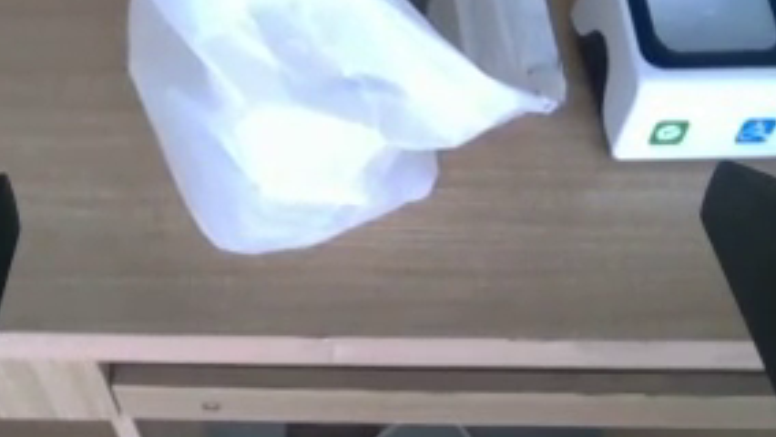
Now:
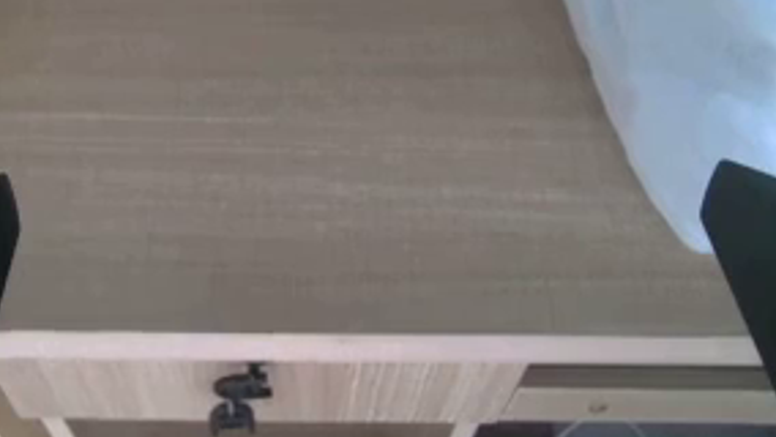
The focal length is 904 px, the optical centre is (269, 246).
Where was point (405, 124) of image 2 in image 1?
out of view
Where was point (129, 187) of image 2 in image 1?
out of view
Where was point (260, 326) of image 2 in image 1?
out of view
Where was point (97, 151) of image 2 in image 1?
out of view
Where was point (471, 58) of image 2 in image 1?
[71, 56]
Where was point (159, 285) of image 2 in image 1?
out of view
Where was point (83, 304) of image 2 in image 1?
out of view
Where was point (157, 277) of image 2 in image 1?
out of view
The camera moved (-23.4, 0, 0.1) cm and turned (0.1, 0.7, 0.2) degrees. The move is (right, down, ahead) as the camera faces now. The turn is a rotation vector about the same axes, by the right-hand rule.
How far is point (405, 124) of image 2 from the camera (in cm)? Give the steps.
In image 1: out of view, so can't triangulate
Depth by eye ≈ 48.4 cm
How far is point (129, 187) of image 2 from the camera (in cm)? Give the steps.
In image 1: out of view, so can't triangulate
Depth by eye ≈ 45.9 cm
